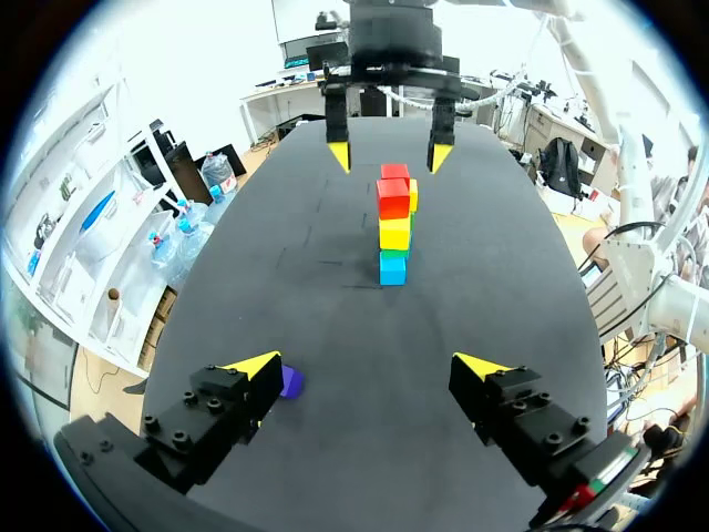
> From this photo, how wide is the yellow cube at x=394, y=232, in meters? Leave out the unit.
0.030
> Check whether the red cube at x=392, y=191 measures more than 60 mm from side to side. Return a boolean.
false
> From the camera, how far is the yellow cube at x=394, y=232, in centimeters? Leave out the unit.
23.0
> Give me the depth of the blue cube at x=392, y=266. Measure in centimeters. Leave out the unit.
27.2
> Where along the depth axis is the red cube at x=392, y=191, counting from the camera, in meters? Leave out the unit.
0.215
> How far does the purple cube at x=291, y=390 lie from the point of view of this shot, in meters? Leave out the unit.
0.204
